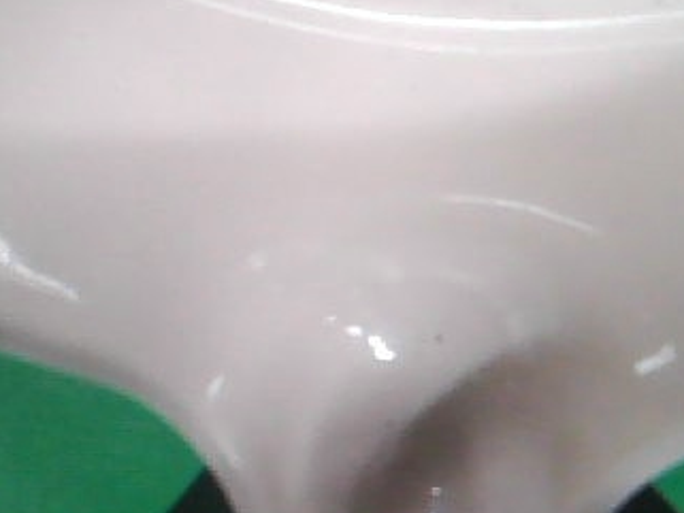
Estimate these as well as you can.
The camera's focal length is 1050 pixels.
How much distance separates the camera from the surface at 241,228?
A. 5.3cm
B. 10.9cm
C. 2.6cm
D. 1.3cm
B
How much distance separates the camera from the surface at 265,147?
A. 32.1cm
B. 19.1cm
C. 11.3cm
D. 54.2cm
C
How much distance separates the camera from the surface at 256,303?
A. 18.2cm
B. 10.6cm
B
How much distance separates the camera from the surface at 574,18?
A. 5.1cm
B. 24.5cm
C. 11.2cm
C
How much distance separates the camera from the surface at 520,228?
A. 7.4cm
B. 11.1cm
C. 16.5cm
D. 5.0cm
B
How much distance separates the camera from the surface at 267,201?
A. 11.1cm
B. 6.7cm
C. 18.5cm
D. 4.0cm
A
